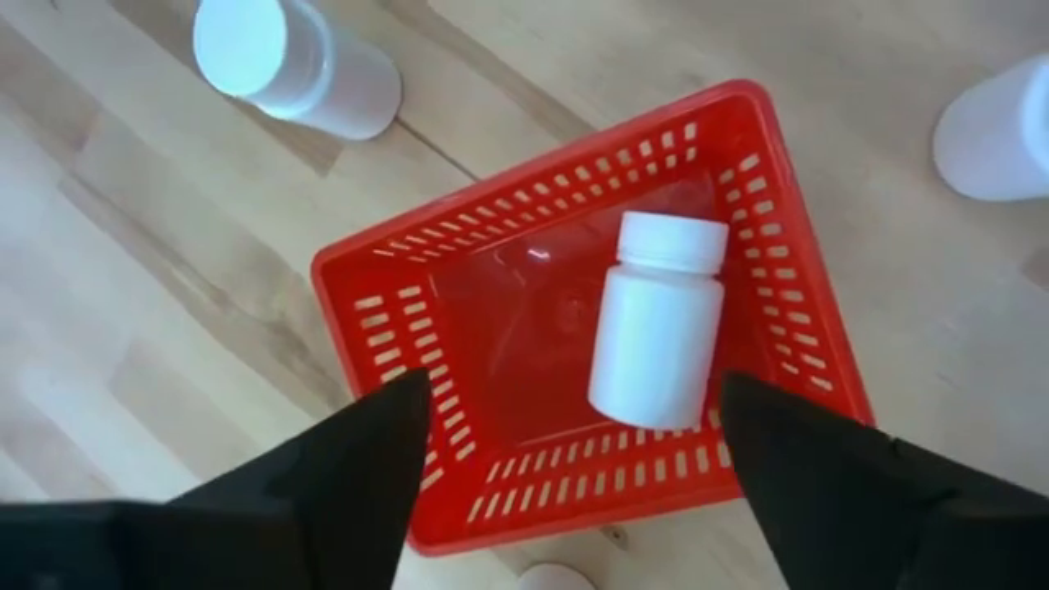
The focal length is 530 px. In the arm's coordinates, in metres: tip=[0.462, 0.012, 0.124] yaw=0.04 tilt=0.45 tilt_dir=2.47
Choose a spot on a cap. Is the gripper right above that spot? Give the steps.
Cap: at (672, 243)
Where the gripper would land: (632, 346)
Gap right in the image: about 0.013 m
Gap up in the image: about 0.033 m
Image right, in the arm's axes = (cos(yaw), sin(yaw)) = (cos(0.04), sin(0.04)) = (0.999, 0.040)
Image up, in the arm's axes = (-sin(yaw), cos(yaw)) = (-0.040, 0.999)
Move = gap right * image right + gap up * image up = 0.013 * (0.999, 0.040) + 0.033 * (-0.040, 0.999) = (0.012, 0.033) m
New position = tip + move = (0.462, 0.012) + (0.012, 0.033) = (0.474, 0.045) m
Distance to move = sqrt(0.012^2 + 0.033^2) = 0.035 m
Lined up (within 0.02 m)? 0.035 >= 0.02, so no
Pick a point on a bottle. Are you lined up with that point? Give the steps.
Bottle: at (664, 292)
Where the gripper would land: (632, 346)
Gap right in the image: about 0.011 m
Gap up in the image: about 0.018 m
Image right, in the arm's axes = (cos(yaw), sin(yaw)) = (cos(0.04), sin(0.04)) = (0.999, 0.040)
Image up, in the arm's axes = (-sin(yaw), cos(yaw)) = (-0.040, 0.999)
Move = gap right * image right + gap up * image up = 0.011 * (0.999, 0.040) + 0.018 * (-0.040, 0.999) = (0.010, 0.018) m
New position = tip + move = (0.462, 0.012) + (0.010, 0.018) = (0.472, 0.030) m
Distance to move = sqrt(0.010^2 + 0.018^2) = 0.021 m
Lined up (within 0.02 m)? 0.021 >= 0.02, so no
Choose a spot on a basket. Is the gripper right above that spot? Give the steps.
Basket: at (461, 287)
Where the gripper would land: (632, 346)
Gap right in the image: about -0.077 m
Gap up in the image: about 0.017 m
Image right, in the arm's axes = (cos(yaw), sin(yaw)) = (cos(0.04), sin(0.04)) = (0.999, 0.040)
Image up, in the arm's axes = (-sin(yaw), cos(yaw)) = (-0.040, 0.999)
Move = gap right * image right + gap up * image up = -0.077 * (0.999, 0.040) + 0.017 * (-0.040, 0.999) = (-0.078, 0.014) m
New position = tip + move = (0.462, 0.012) + (-0.078, 0.014) = (0.384, 0.026) m
Distance to move = sqrt((-0.078)^2 + 0.014^2) = 0.079 m
Lined up (within 0.02 m)? 0.079 >= 0.02, so no
